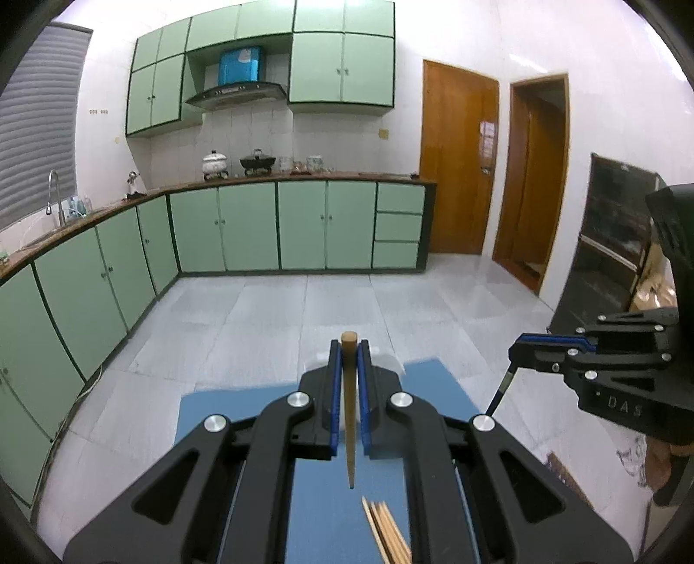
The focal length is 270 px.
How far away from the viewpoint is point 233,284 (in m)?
1.980

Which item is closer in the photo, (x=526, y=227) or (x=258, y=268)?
(x=258, y=268)

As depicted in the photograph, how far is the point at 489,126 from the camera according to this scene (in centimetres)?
216.3

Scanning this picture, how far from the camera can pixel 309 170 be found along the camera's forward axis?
1.926 meters

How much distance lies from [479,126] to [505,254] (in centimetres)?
147.6

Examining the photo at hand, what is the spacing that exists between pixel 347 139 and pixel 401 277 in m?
1.340

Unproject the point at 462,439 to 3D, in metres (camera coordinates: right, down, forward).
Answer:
(0.037, 0.050, 0.070)

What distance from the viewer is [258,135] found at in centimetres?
207.3

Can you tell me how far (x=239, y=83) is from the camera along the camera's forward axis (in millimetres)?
1452

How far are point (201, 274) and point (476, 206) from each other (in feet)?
9.278

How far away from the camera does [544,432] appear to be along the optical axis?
81.4 cm

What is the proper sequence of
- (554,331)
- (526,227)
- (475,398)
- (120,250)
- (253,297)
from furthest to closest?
(526,227)
(253,297)
(554,331)
(120,250)
(475,398)

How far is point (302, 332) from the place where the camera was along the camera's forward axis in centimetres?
149.7

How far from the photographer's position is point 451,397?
0.487m

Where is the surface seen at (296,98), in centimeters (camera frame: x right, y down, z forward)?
(-38.6, -137.4, 159.7)

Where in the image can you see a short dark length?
(501, 388)

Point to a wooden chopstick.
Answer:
(349, 408)

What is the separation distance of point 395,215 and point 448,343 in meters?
1.058

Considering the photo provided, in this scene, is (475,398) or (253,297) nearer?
(475,398)
